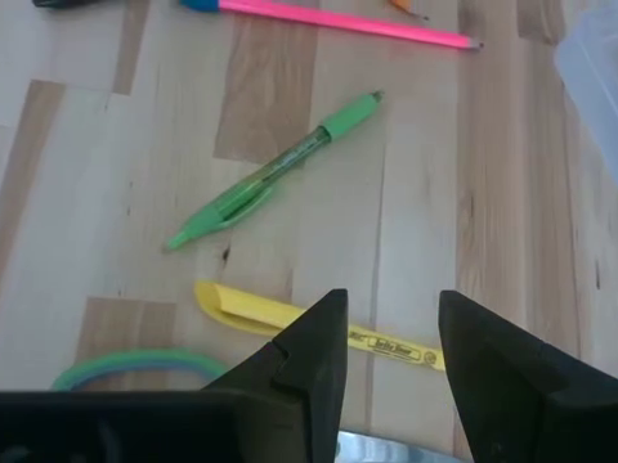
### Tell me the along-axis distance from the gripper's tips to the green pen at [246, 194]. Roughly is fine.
Close to 0.10 metres.

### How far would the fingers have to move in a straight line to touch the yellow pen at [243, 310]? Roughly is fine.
The fingertips are 0.10 metres from the yellow pen at [243, 310].

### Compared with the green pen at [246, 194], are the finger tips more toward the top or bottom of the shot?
The finger tips are closer to the bottom edge than the green pen at [246, 194].

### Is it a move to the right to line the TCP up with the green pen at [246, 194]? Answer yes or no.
no

